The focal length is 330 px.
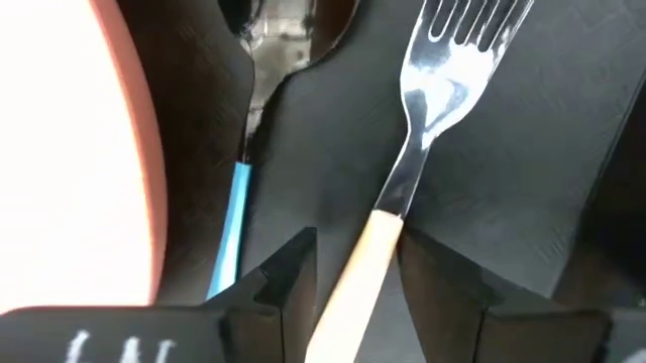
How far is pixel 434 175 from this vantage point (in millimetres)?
102

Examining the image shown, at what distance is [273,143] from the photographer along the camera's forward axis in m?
0.11

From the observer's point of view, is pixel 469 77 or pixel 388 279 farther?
pixel 388 279

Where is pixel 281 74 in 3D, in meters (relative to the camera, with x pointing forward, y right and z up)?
(0.101, -0.013, 0.034)

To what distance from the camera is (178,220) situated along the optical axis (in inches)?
5.03

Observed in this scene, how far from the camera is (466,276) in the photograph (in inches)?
2.73

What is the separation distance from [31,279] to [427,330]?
0.16 m

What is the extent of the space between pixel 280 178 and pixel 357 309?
0.166ft

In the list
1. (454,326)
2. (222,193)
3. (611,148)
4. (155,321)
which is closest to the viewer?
(155,321)

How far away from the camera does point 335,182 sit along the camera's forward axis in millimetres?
110

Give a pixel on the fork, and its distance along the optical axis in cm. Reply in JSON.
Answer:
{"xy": [404, 192], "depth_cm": 10.6}

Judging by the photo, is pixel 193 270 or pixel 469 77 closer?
pixel 469 77

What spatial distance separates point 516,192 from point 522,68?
3.6cm

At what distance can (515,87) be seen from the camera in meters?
0.09

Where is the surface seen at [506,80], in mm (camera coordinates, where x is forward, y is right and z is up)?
(89, 50, 28)

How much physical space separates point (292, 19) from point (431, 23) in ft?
0.13

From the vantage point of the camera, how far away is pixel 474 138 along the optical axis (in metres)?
0.10

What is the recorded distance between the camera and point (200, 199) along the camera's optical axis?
0.12m
